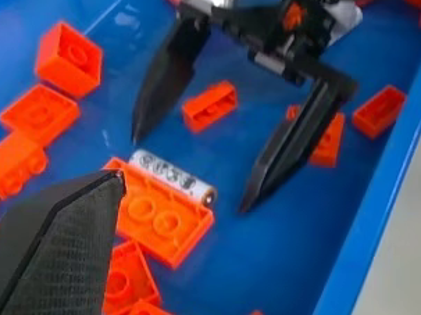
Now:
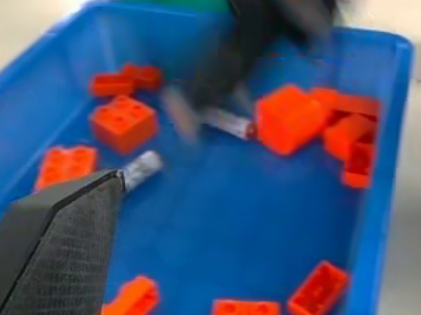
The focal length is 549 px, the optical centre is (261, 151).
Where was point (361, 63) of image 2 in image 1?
out of view
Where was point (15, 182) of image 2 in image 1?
out of view
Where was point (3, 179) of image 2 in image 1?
out of view
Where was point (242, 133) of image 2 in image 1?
out of view
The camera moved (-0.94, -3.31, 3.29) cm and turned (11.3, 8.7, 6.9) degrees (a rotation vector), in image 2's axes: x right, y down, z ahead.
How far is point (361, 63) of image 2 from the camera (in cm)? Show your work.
Match in image 1: out of view, so can't triangulate
Depth by eye ≈ 35.3 cm
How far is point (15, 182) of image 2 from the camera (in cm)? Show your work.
Match in image 1: out of view, so can't triangulate
Depth by eye ≈ 31.3 cm
